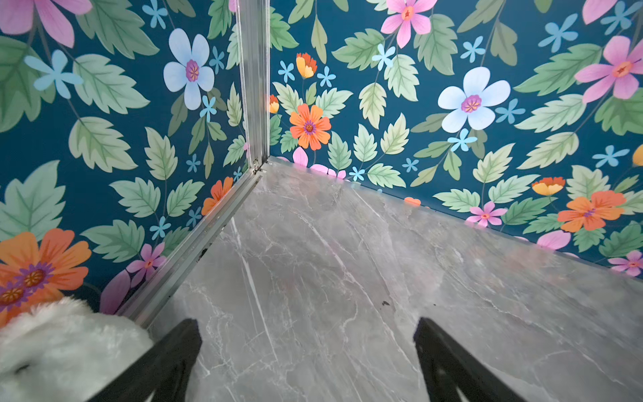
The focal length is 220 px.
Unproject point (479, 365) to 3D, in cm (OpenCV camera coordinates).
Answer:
(5.0, 4.6, 6.7)

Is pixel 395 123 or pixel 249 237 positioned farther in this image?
pixel 395 123

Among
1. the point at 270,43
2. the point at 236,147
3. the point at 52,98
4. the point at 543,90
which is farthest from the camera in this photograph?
the point at 236,147

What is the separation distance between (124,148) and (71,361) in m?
0.19

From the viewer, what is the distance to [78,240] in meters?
0.23

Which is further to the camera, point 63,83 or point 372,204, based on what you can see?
point 372,204

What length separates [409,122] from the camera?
1.268 ft

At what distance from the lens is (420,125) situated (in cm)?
38.2

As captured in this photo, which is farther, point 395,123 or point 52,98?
point 395,123

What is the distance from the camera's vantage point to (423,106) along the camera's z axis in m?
0.37

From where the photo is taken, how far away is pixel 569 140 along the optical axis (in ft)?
1.06

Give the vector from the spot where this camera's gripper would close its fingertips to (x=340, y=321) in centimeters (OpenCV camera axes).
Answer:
(3.5, 9.0, 18.6)

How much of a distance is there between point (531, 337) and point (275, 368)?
335 mm

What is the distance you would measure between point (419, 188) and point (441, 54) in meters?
0.21

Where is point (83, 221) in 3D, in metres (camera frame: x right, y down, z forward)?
(-0.238, 0.019, 0.233)

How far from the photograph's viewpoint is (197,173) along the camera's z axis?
0.37 m

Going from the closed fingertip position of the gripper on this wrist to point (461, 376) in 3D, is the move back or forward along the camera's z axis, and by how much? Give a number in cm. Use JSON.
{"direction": "back", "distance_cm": 2.8}

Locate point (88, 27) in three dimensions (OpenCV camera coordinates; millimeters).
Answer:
(-195, -143, 196)

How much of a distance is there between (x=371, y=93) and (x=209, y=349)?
410mm

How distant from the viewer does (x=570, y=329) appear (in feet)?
1.02

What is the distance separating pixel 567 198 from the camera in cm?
36.5

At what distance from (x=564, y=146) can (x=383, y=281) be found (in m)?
0.33

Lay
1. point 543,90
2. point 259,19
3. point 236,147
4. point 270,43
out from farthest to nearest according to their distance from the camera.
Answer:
1. point 236,147
2. point 270,43
3. point 259,19
4. point 543,90

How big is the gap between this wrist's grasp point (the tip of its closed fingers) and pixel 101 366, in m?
0.18

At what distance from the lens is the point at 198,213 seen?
397 mm

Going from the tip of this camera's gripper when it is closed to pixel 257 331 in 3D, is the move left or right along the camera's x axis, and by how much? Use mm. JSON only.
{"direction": "left", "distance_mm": 64}

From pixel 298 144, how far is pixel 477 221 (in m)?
0.39
